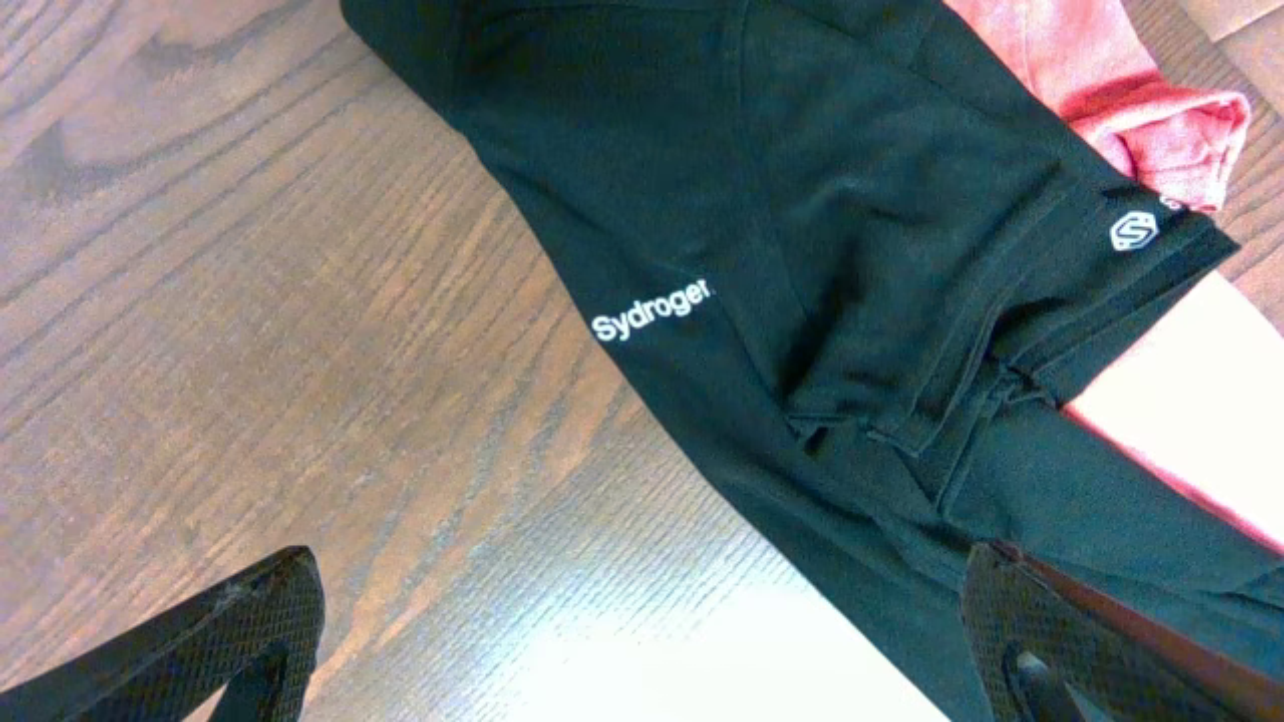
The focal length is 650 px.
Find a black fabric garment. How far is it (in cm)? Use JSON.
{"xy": [831, 223], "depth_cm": 29.7}
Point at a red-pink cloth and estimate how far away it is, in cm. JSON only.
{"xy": [1184, 402], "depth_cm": 30.2}
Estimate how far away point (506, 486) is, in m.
0.309
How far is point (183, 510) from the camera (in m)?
0.306
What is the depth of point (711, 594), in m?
0.311
